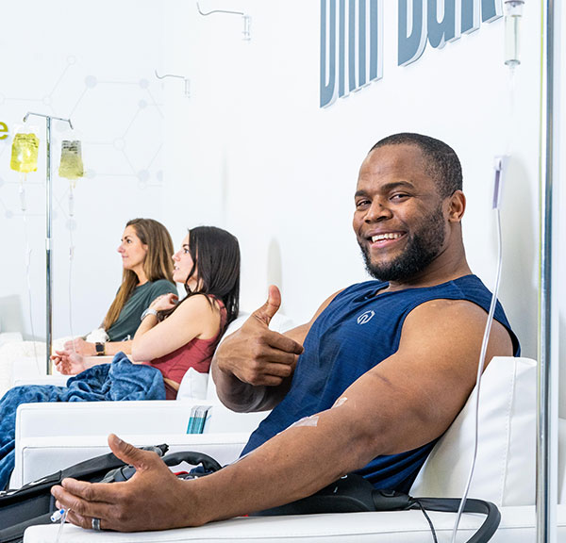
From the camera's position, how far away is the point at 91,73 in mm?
4969

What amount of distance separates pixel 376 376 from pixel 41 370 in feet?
9.11

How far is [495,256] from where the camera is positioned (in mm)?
1449

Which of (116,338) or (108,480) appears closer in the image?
(108,480)

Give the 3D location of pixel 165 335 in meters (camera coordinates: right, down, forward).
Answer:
(-0.38, 0.20, 2.45)

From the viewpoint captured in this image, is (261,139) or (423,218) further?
(261,139)

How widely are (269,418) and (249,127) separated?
199cm

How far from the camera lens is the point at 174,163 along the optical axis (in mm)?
4883

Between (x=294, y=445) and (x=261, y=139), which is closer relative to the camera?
(x=294, y=445)

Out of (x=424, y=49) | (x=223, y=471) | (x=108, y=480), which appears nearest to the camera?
(x=223, y=471)

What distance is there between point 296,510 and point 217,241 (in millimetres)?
1681

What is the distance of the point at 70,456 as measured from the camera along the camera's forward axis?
5.34 ft

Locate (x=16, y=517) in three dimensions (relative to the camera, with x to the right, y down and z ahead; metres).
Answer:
(-0.44, 0.41, 1.27)

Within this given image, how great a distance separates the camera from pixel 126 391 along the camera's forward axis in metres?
2.32

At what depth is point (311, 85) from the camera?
8.07ft

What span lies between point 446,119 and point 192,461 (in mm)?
889

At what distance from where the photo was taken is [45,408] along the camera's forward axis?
1.98m

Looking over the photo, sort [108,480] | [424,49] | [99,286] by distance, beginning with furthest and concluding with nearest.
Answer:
[99,286] → [424,49] → [108,480]

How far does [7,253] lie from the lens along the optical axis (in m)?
4.80

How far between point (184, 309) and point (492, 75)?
136cm

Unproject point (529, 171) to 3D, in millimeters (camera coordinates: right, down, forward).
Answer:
(437, -178, 1349)

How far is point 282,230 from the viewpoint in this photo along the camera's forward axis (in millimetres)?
2760

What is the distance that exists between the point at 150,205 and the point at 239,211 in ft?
5.92
